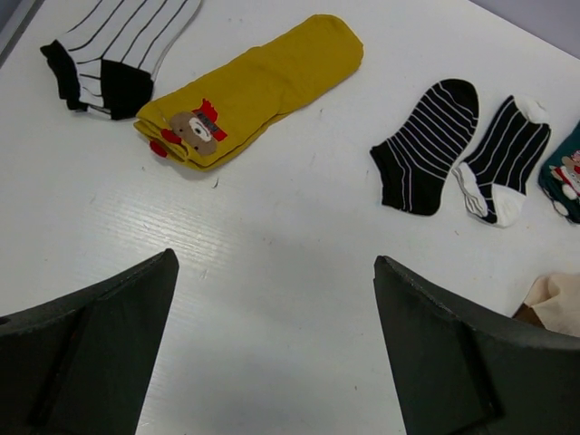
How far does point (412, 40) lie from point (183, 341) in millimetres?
448

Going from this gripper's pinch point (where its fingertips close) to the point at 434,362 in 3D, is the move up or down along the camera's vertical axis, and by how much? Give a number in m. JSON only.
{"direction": "down", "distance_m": 0.018}

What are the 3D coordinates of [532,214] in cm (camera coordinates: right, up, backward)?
(30.8, 0.7, -44.3)

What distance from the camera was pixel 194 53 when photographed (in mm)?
376

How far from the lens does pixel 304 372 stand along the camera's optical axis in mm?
336

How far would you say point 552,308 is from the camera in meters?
0.42

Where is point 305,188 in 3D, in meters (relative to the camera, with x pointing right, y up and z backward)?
(0.018, 0.034, -0.375)

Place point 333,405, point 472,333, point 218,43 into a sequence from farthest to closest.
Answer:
point 218,43
point 333,405
point 472,333

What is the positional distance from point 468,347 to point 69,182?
1.136 ft

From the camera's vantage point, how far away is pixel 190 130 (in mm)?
343

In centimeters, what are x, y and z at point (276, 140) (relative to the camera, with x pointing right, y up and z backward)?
(-1.3, 8.4, -37.8)

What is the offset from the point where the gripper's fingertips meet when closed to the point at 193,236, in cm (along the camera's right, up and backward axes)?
(-8.4, 0.2, -18.7)

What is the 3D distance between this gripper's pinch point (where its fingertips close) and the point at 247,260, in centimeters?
19.9

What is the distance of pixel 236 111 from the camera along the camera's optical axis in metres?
0.36

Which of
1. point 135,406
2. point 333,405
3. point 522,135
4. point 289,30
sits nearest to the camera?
point 135,406

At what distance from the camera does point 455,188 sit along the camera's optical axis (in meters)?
0.42

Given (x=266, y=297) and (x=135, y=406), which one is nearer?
(x=135, y=406)

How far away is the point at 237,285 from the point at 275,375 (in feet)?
0.30

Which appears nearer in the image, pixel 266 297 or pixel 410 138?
pixel 266 297

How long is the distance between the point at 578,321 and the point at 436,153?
268 millimetres

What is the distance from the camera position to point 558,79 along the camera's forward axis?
50.7 cm

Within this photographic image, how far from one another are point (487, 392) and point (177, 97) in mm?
354

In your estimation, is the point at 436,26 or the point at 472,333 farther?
the point at 436,26

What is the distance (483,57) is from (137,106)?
0.45 metres

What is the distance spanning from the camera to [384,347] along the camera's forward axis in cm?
36.0

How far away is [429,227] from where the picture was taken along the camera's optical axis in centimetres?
40.2

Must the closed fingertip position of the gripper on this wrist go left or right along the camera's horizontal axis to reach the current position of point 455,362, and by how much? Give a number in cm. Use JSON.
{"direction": "right", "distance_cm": 4.2}
